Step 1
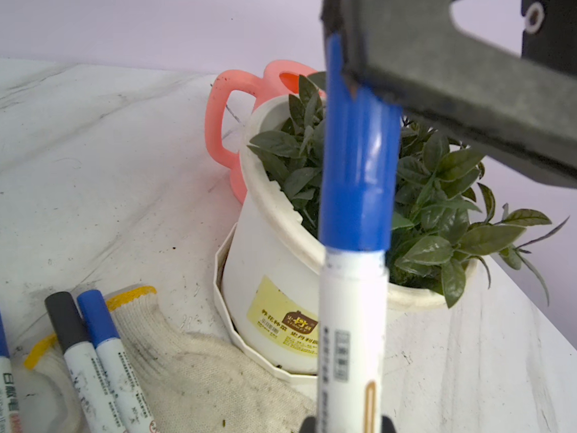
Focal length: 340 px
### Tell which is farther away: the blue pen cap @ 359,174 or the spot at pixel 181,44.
The spot at pixel 181,44.

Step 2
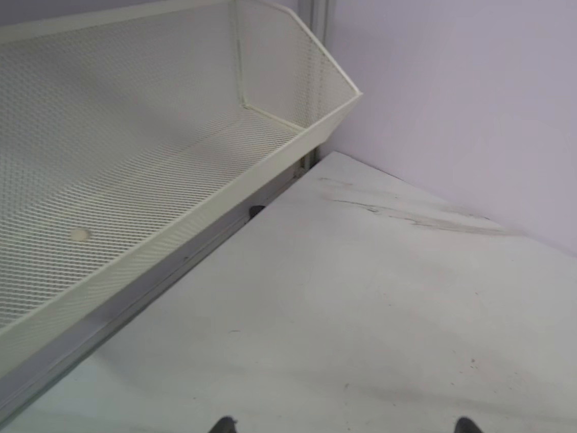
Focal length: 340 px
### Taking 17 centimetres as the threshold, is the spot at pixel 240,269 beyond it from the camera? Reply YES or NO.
YES.

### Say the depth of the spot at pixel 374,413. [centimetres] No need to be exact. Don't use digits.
Twenty-eight centimetres.

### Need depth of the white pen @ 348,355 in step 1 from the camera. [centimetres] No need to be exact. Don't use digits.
Six centimetres.

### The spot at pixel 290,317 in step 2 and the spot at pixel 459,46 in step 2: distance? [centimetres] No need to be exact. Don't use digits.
Thirty-five centimetres.

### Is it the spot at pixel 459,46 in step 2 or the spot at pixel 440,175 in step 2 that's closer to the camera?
The spot at pixel 459,46 in step 2.

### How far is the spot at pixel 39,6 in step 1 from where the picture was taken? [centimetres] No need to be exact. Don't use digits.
Thirty-seven centimetres.

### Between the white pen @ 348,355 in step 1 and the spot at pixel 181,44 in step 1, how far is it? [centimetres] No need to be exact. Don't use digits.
Forty-seven centimetres.

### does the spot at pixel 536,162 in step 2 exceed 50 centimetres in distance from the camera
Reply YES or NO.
NO.

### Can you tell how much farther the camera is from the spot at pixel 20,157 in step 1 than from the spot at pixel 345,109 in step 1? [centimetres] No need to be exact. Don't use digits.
Twenty-six centimetres.

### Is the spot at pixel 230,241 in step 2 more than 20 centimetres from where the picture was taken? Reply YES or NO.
YES.

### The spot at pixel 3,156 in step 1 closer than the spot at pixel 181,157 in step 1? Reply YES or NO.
YES.

